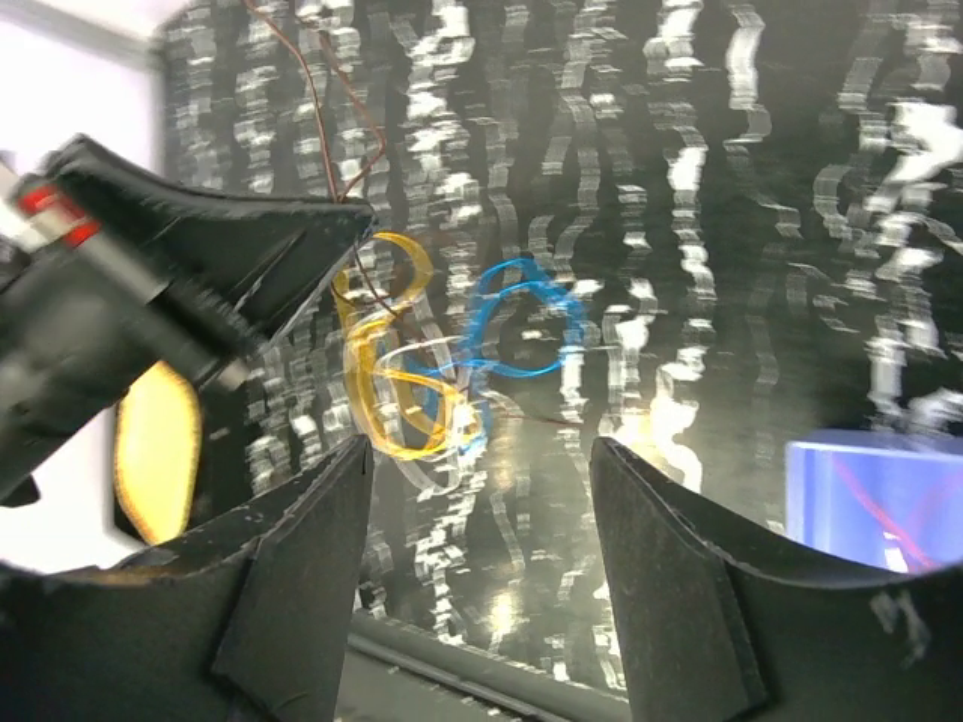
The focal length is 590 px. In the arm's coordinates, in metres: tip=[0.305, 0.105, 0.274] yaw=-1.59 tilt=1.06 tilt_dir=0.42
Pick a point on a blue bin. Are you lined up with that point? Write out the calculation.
Blue bin: at (874, 500)
Going straight down, the gripper lands at: (743, 413)
Gap right in the image ≈ 0.066 m
Gap up in the image ≈ -0.046 m
Image right, in the arm's axes = (cos(yaw), sin(yaw)) = (cos(-1.59), sin(-1.59)) = (-0.019, -1.000)
Image up, in the arm's axes = (-sin(yaw), cos(yaw)) = (1.000, -0.019)
Move = gap right * image right + gap up * image up = 0.066 * (-0.019, -1.000) + (-0.046) * (1.000, -0.019) = (-0.047, -0.065) m
Target = tip + move = (0.305, 0.105) + (-0.047, -0.065) = (0.258, 0.040) m
Length of the move = sqrt((-0.047)^2 + (-0.065)^2) = 0.080 m
Lined up (within 0.02 m)? 0.080 >= 0.02, so no
